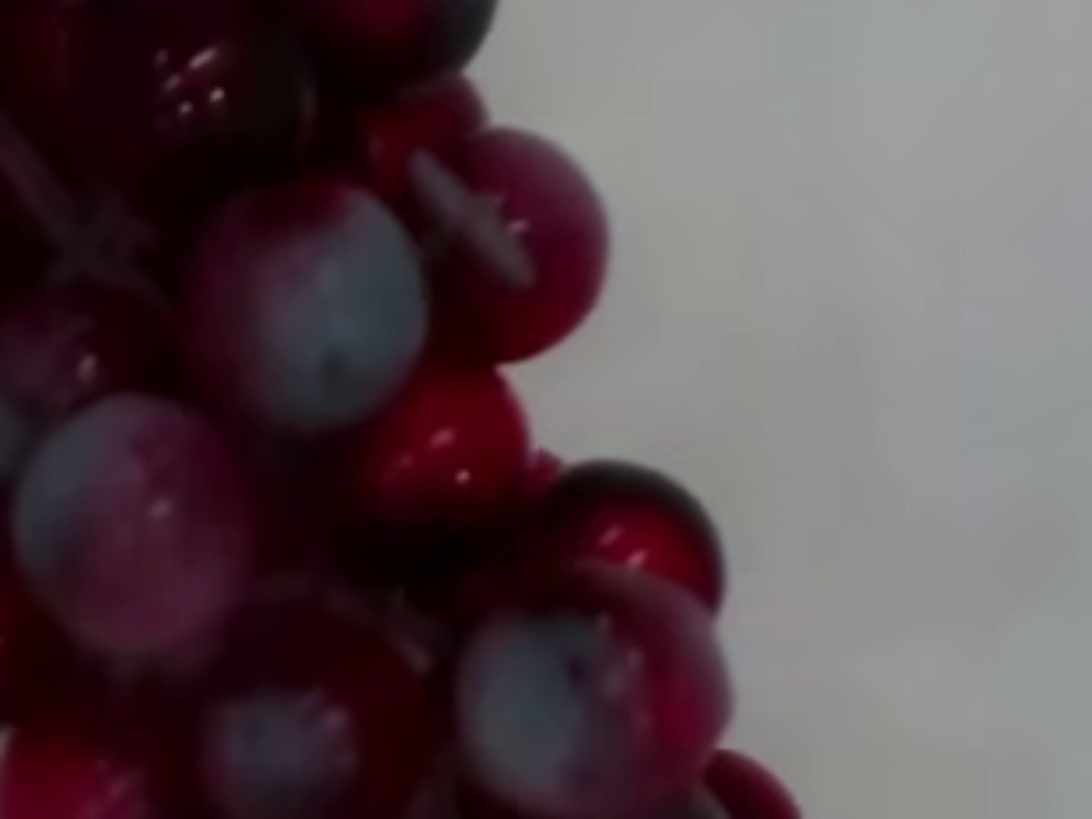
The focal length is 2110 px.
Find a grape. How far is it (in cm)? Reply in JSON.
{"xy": [302, 288], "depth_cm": 14.5}
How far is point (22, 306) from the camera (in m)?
0.16
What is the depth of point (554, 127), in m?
0.21
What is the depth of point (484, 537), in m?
0.16
